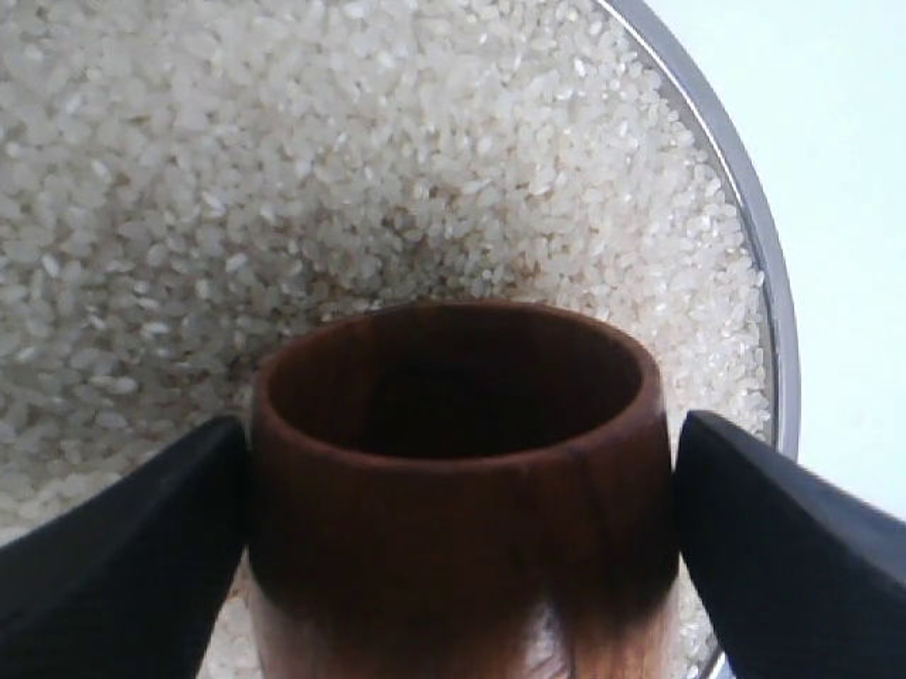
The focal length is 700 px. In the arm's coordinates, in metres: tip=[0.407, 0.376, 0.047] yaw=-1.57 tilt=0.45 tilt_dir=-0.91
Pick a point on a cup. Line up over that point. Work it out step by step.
Cup: pixel (460, 511)
Going straight down, the gripper lands at: (461, 506)
Gap right in the picture ≈ -0.015 m
Gap up in the picture ≈ 0.013 m
Picture right, in the arm's axes = (cos(yaw), sin(yaw)) = (cos(-1.57), sin(-1.57)) = (0.001, -1.000)
Picture up, in the arm's axes = (-sin(yaw), cos(yaw)) = (1.000, 0.001)
Move = gap right * picture right + gap up * picture up = -0.015 * (0.001, -1.000) + 0.013 * (1.000, 0.001) = (0.013, 0.015) m
New position = tip + move = (0.407, 0.376) + (0.013, 0.015) = (0.420, 0.391) m
Length of the move = sqrt(0.013^2 + 0.015^2) = 0.01985 m
Lined up before the move (within 0.02 m)? 0.01985 < 0.02, so yes
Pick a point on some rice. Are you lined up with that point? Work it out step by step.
Rice: pixel (285, 170)
Going straight down, the gripper lands at: (461, 506)
Gap right in the picture ≈ -0.026 m
Gap up in the picture ≈ 0.057 m
Picture right, in the arm's axes = (cos(yaw), sin(yaw)) = (cos(-1.57), sin(-1.57)) = (0.001, -1.000)
Picture up, in the arm's axes = (-sin(yaw), cos(yaw)) = (1.000, 0.001)
Move = gap right * picture right + gap up * picture up = -0.026 * (0.001, -1.000) + 0.057 * (1.000, 0.001) = (0.057, 0.026) m
New position = tip + move = (0.407, 0.376) + (0.057, 0.026) = (0.464, 0.402) m
Length of the move = sqrt(0.057^2 + 0.026^2) = 0.063 m
Lined up (within 0.02 m)? 0.063 >= 0.02, so no
